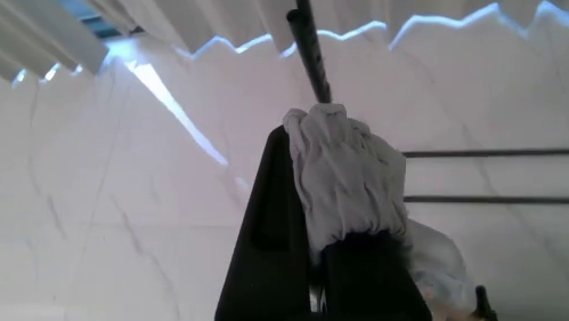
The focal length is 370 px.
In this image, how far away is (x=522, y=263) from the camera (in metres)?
1.023

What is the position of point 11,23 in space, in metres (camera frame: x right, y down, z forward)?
(-1.128, -0.567, 1.448)

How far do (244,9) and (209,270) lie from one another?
0.945 m

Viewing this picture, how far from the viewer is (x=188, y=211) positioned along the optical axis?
131.3 centimetres

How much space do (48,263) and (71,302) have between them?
19.7cm

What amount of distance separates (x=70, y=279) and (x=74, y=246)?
4.69 inches

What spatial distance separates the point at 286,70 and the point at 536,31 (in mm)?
858

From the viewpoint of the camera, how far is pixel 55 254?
135.7 centimetres

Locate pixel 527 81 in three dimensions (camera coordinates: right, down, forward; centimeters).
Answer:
(77.5, -25.2, 119.7)

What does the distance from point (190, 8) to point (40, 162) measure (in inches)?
37.03

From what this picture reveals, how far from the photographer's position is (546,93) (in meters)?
1.170

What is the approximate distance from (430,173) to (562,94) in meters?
0.470

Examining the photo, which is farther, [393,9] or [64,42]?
[64,42]

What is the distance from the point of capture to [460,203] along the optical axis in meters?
1.111

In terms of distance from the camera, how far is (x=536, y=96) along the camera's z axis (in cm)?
117.3

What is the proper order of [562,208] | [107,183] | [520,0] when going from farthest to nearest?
[107,183] > [520,0] > [562,208]

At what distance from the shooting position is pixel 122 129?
5.014ft

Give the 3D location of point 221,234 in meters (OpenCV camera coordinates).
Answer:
(-0.209, 0.249, 1.249)

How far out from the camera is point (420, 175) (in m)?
1.169

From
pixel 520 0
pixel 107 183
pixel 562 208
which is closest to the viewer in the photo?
pixel 562 208

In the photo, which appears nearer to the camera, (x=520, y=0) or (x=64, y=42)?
(x=520, y=0)

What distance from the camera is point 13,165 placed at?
5.240 feet

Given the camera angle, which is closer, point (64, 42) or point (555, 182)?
point (555, 182)
